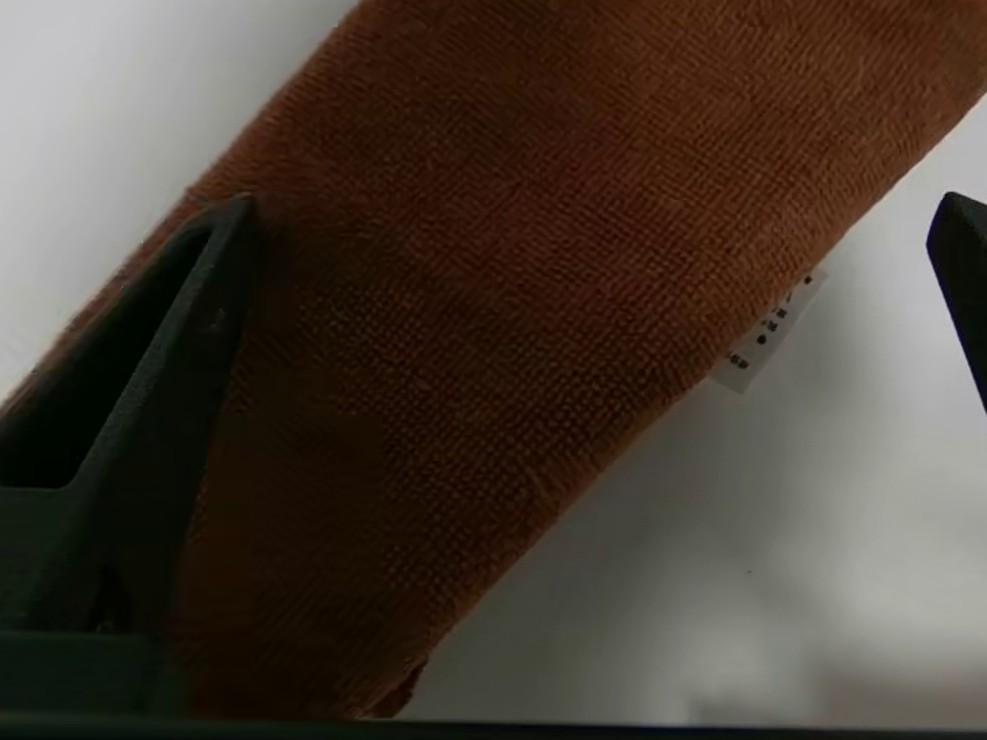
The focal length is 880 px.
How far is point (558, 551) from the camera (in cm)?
16.3
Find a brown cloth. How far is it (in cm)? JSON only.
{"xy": [602, 116], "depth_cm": 14.1}
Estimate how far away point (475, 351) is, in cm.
13.0
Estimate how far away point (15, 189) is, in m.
0.183
